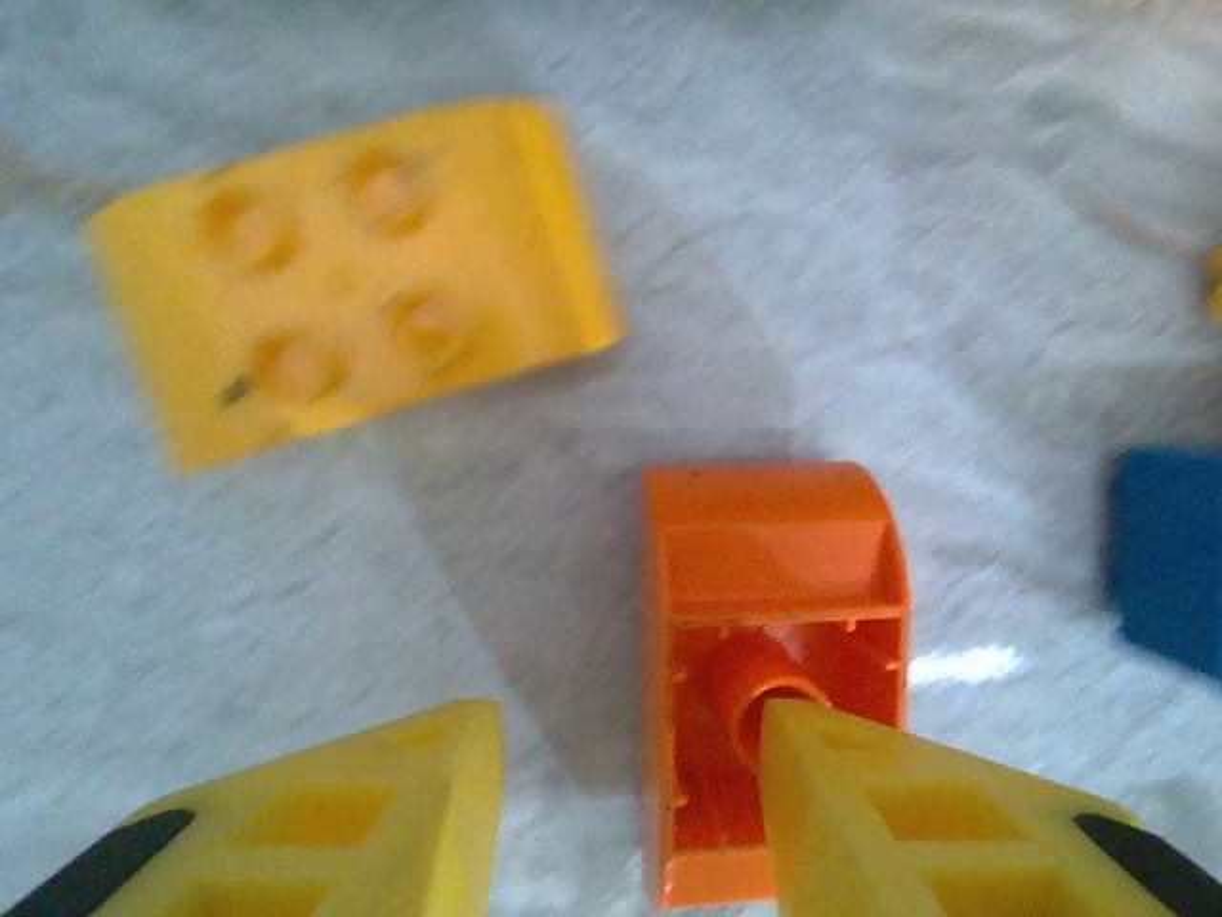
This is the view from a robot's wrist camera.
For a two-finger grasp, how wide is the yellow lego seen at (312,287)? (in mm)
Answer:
Best guess: 31mm.
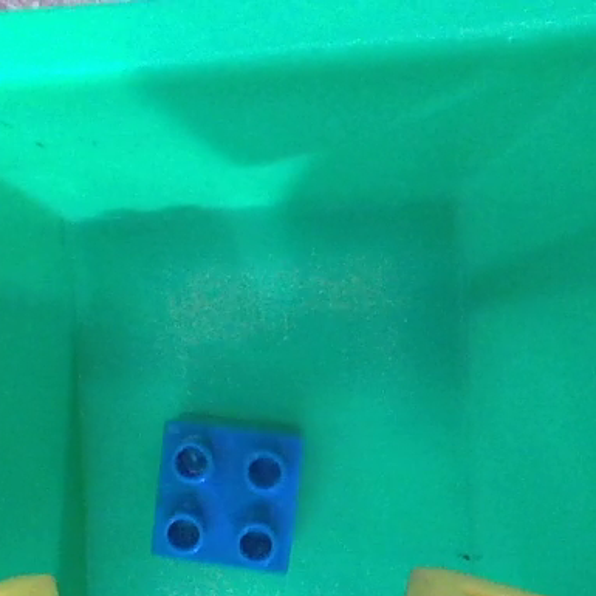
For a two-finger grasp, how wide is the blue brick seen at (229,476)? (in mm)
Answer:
Best guess: 31mm.
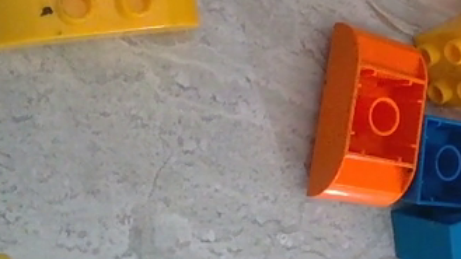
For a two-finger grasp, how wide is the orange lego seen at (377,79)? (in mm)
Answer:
Best guess: 36mm.
